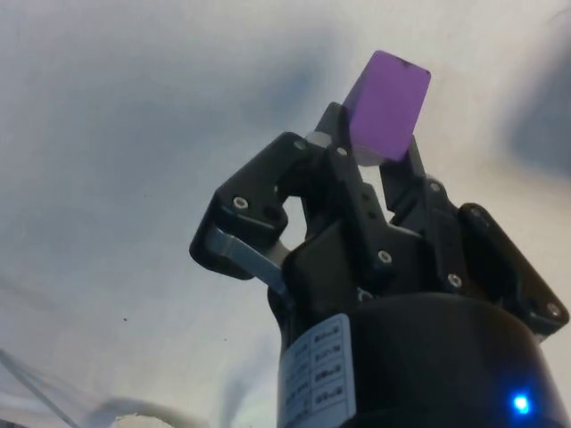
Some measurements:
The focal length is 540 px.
Is the spot at pixel (118, 383) nearer to the camera than the spot at pixel (68, 236), or the other way round?
The spot at pixel (68, 236).

How far from the camera would you say the spot at pixel (533, 28) is in mm?
289 mm.

In terms of distance to the camera, which is greater: the spot at pixel (227, 167) or the spot at pixel (550, 77)?
The spot at pixel (227, 167).

Tell me the distance from the viewpoint to the spot at pixel (225, 77). Measure in mm.
316 mm.

